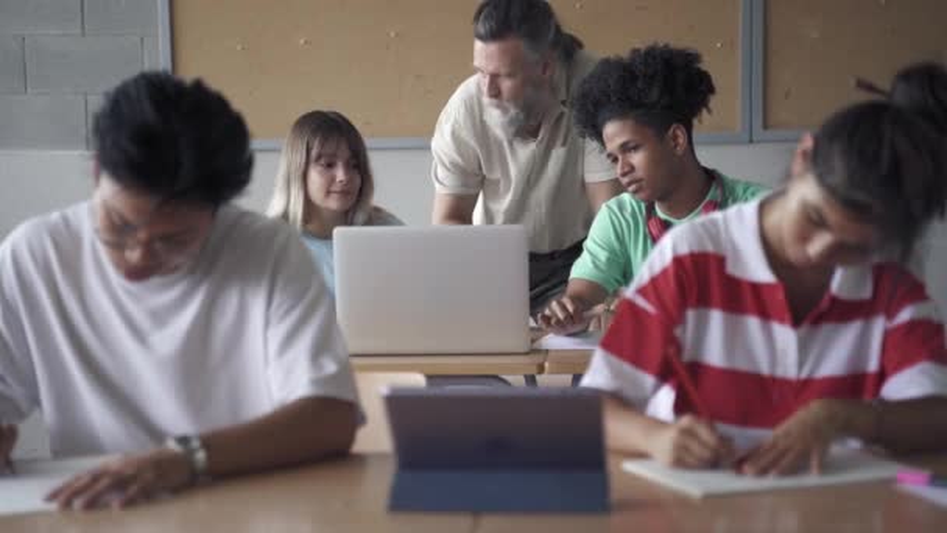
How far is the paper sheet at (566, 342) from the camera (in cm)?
256.2
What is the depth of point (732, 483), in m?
1.320
